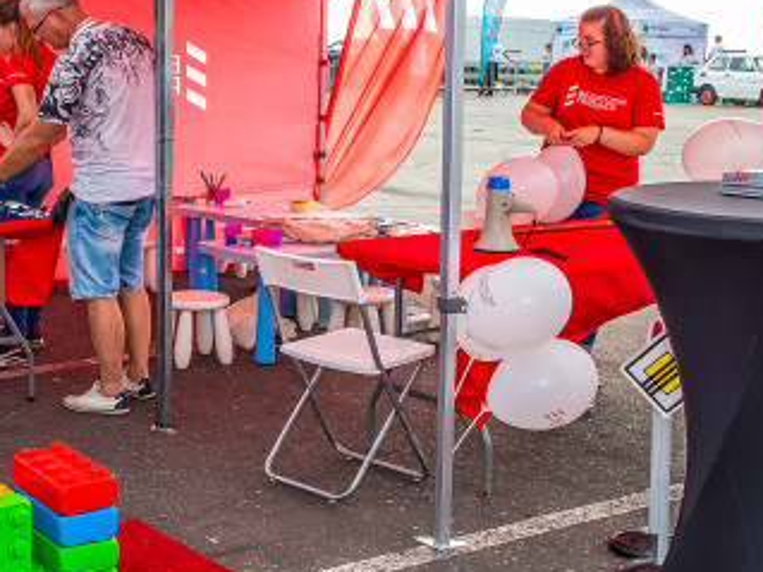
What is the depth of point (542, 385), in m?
4.188
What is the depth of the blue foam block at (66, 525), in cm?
358.1
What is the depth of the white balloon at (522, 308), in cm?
405.1
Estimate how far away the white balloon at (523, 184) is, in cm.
509.4
